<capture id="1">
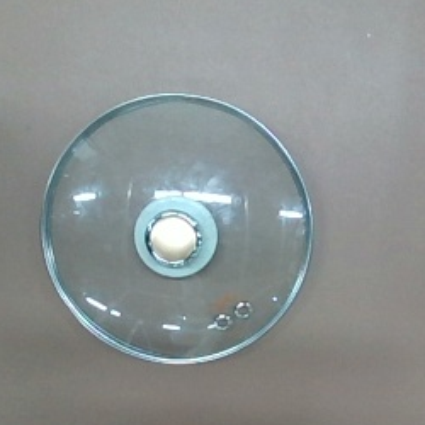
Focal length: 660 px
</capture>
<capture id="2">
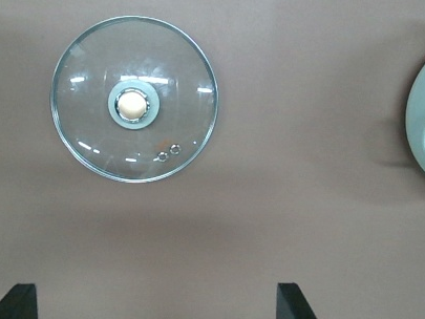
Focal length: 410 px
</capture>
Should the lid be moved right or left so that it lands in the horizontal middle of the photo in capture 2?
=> Right
